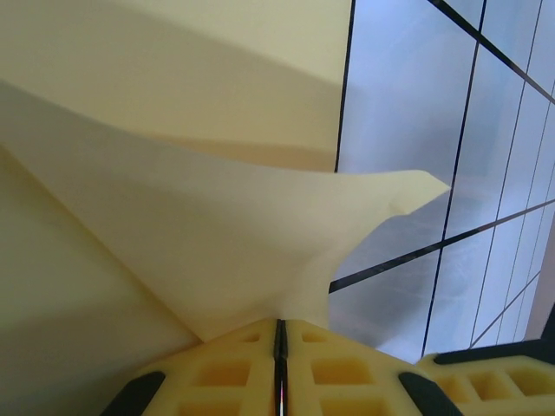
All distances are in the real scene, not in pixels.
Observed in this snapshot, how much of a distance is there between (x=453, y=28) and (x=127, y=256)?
14.9 centimetres

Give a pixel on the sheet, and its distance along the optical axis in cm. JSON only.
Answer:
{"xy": [173, 225], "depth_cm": 6.7}

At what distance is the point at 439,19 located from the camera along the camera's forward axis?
0.128m

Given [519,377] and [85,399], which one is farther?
[519,377]

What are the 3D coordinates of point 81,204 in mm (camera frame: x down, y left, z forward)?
(-1, 32, 55)

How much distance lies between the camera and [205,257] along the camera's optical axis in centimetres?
7.4

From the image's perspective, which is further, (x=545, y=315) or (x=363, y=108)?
(x=545, y=315)

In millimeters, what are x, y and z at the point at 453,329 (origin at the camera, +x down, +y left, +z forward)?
(79, -117, 224)

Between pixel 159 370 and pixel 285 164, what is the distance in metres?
0.053

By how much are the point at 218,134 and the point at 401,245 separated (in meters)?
0.101

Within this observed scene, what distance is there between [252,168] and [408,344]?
14.0cm

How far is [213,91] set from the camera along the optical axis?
68 mm

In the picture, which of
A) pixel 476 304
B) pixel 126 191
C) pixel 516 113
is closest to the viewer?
pixel 126 191

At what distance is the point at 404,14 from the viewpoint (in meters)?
0.111

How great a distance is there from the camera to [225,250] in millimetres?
77

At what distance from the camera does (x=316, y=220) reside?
9.7 centimetres

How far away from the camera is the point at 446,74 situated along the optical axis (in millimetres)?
141

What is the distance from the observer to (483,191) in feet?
0.687
